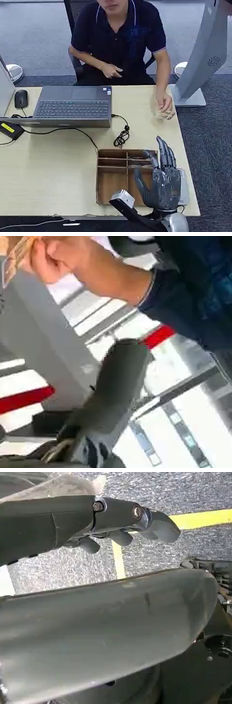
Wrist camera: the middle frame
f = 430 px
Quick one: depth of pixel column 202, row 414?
370.4 centimeters.
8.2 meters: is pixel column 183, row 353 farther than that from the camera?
No.
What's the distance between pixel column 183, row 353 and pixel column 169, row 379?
25.6 centimeters.
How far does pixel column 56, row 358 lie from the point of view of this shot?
126.4 centimeters.
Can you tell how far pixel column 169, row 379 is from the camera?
375.1 centimeters.
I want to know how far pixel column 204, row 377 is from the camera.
362.9 centimeters.
